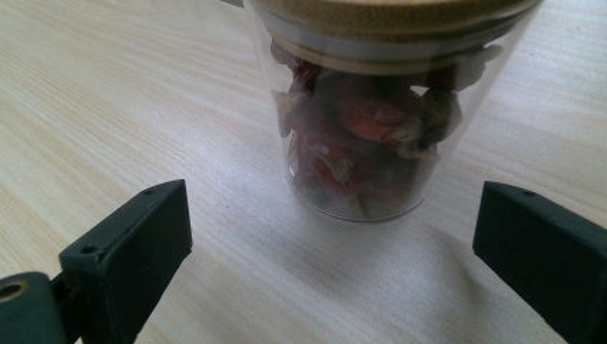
**what depth is the jar @ (371, 135) at
1: 157 mm 2: 78 mm**
2

**Which is the more faraway one, the point at (88, 169) or the point at (468, 267)?
1: the point at (468, 267) 2: the point at (88, 169)**
2

**Any idea how far the point at (468, 267) is from the jar @ (371, 135)?
1: 29 mm 2: 63 mm 3: 13 mm 4: 138 mm**
2

**Report the depth value at the point at (546, 134).
1: 347 mm 2: 130 mm 3: 212 mm 4: 568 mm**
2

**Please report the distance between the lens and the point at (571, 82).
1: 143 mm 2: 62 mm 3: 218 mm 4: 94 mm**
1

**which is deeper the point at (292, 304) or the point at (148, 72)
1: the point at (148, 72) 2: the point at (292, 304)**
1

**If I'm looking through this camera, how far away is the point at (176, 199)?
1: 20 mm 2: 81 mm 3: 41 mm 4: 10 mm**
2

**What's the straight distance from the point at (571, 82) over to the point at (176, 199)?
1: 176 mm 2: 94 mm 3: 50 mm 4: 27 mm**
1

